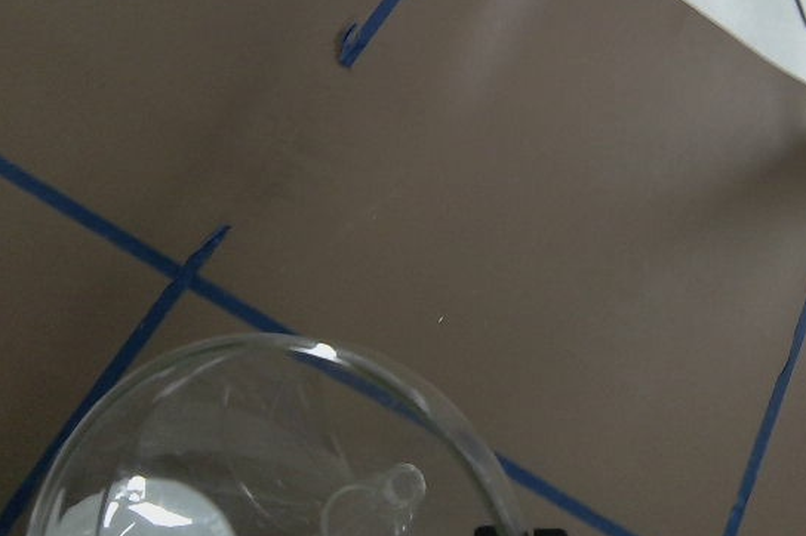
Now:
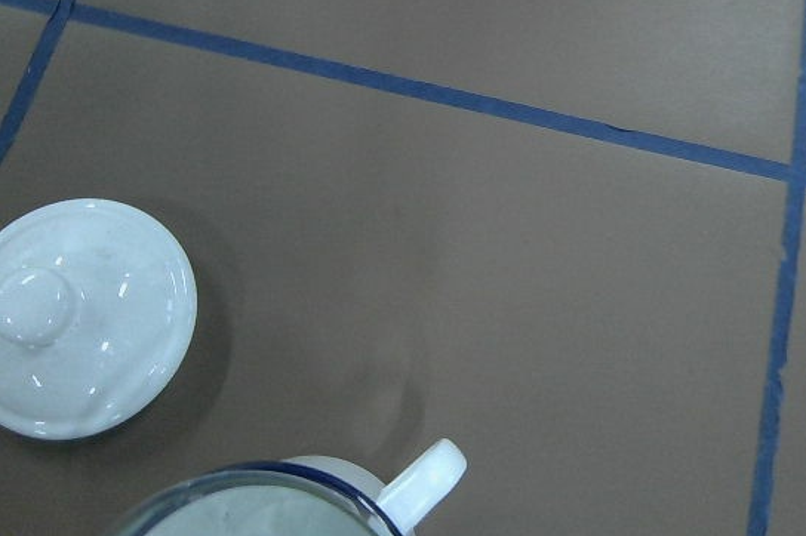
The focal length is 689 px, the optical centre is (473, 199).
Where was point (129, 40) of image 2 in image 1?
[234, 325]
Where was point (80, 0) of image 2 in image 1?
[201, 273]
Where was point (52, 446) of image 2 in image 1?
out of view
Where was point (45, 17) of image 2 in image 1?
[169, 280]
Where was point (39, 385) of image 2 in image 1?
out of view
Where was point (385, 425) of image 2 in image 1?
out of view
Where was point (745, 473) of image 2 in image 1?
out of view
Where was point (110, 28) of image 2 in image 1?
[221, 308]
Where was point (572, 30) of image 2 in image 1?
[583, 419]
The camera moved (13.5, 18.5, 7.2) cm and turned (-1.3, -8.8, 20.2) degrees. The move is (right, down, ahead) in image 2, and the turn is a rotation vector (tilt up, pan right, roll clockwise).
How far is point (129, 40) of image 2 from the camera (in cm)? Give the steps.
Same point in image 1: (234, 325)
Lens distortion: small
Without the rotation = (234, 325) rotated by (1.3, 8.8, -20.2) degrees = (399, 359)
Shift in y = 359 - 40 = 319 px
Pixels from centre = 359 - 199 = 160 px
Depth = (focal length × move down - pixels from centre × move ahead) / shift = (689 × 18.5 - 160 × 7.2) / 319 = (12746.5 - 1152) / 319 = 11594.5 / 319 = 36.3 cm
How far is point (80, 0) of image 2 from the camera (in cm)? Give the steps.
Same point in image 1: (201, 273)
Lens distortion: small
Without the rotation = (201, 273) rotated by (1.3, 8.8, -20.2) degrees = (353, 322)
Shift in y = 322 - 0 = 322 px
Pixels from centre = 322 - 199 = 123 px
Depth = (focal length × move down - pixels from centre × move ahead) / shift = (689 × 18.5 - 123 × 7.2) / 322 = (12746.5 - 885.6) / 322 = 11860.9 / 322 = 36.8 cm
